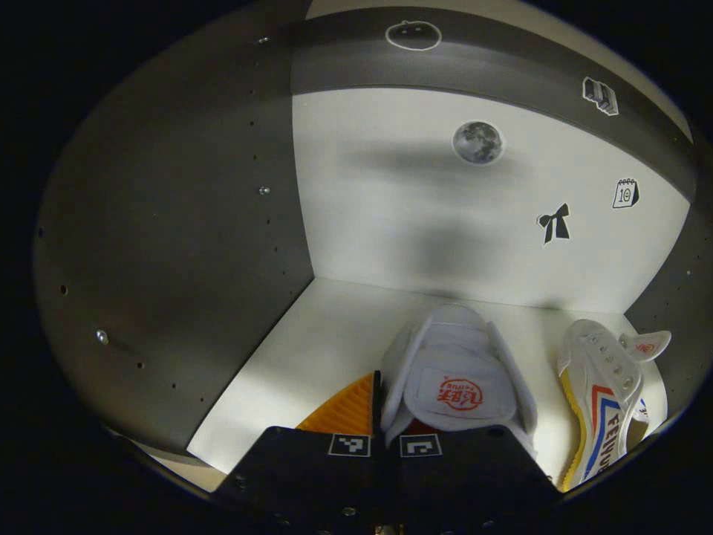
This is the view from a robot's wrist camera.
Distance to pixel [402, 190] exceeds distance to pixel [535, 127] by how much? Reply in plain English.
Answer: Roughly 8.1 cm farther from the camera.
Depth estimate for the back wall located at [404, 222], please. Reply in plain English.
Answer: 21.1 cm.
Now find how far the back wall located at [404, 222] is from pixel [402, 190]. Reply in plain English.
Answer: 3.6 cm or so.
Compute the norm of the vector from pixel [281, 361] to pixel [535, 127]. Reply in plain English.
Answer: Estimated: 29.4 cm.
